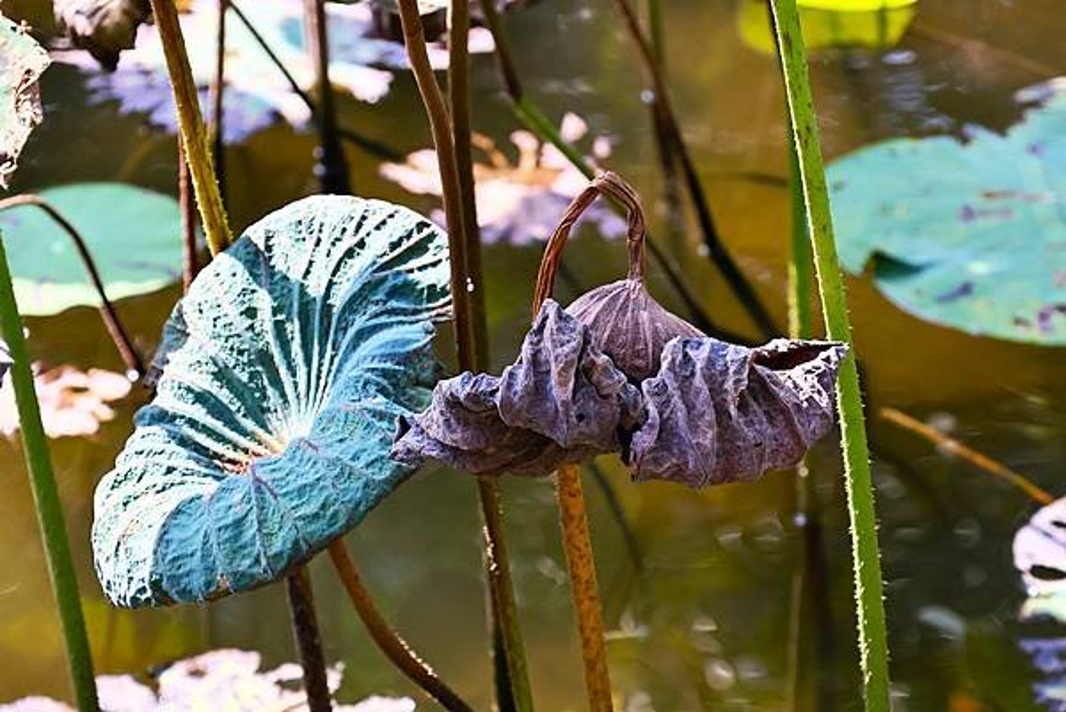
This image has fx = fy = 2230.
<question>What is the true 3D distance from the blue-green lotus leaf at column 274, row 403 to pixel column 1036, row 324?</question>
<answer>2.5 feet</answer>
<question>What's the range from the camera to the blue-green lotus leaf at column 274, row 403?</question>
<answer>4.2 feet</answer>
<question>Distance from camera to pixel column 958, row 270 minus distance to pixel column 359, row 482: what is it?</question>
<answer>2.4 feet</answer>
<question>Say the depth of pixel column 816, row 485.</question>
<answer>5.9 feet</answer>
